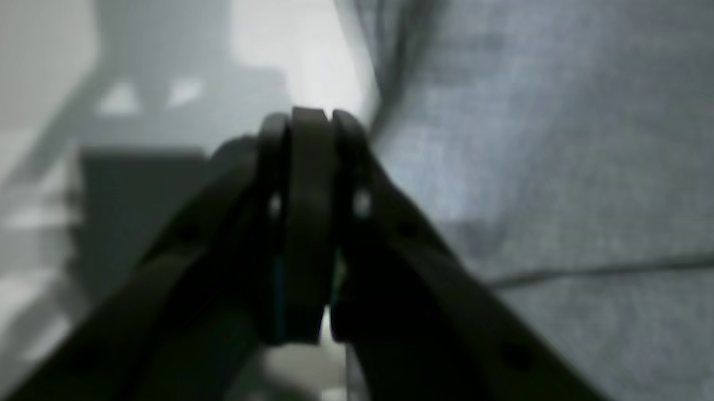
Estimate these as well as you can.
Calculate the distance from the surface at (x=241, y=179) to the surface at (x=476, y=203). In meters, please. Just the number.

0.107

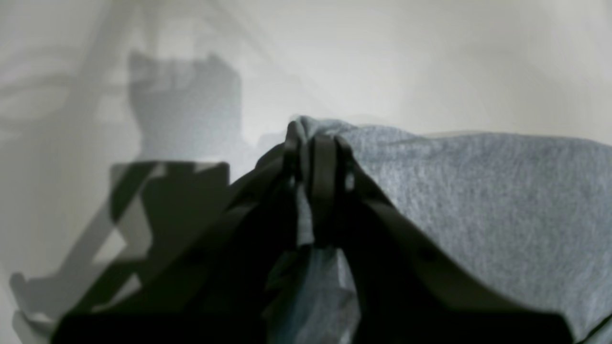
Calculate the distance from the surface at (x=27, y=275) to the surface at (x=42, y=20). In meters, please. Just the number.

0.106

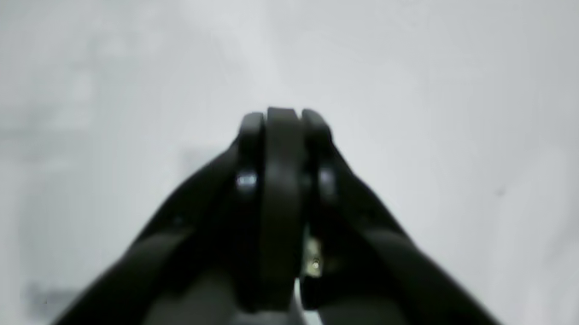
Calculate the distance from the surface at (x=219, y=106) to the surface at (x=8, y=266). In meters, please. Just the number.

0.127

